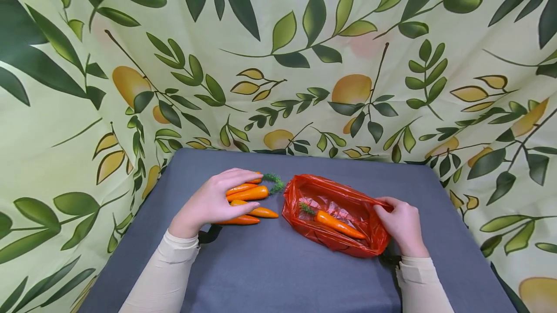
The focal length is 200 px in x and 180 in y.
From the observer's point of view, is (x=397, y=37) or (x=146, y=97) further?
(x=146, y=97)

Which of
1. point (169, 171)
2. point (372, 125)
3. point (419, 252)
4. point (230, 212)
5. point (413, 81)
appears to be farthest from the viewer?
point (169, 171)

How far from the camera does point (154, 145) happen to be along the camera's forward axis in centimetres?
60.0

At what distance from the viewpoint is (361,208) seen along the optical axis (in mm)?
640

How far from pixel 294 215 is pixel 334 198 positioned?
0.552ft

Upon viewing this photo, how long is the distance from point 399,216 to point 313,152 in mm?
386

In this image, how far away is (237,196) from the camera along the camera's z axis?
2.063 ft

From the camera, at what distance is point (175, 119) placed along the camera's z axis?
0.688m

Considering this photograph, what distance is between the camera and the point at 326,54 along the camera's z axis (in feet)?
1.518

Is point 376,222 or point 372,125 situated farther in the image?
point 372,125

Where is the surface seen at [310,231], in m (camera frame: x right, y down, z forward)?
(0.094, 0.238, 0.574)

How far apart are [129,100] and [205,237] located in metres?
0.444

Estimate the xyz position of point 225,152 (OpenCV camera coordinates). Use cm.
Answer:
(-21.3, -2.1, 82.0)

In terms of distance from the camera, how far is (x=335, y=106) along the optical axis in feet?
1.930

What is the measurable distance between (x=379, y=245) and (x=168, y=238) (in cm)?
47.4

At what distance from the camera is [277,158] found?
32.49 inches

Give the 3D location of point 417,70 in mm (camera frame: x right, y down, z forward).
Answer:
(347, -239, 499)

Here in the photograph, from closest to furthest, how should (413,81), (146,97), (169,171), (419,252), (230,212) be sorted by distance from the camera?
(230,212) → (419,252) → (413,81) → (146,97) → (169,171)

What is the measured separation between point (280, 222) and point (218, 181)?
0.989 ft

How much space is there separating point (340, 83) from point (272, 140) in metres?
0.321

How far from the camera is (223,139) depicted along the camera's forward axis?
0.748m

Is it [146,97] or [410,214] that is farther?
[146,97]

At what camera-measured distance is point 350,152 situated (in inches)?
30.94
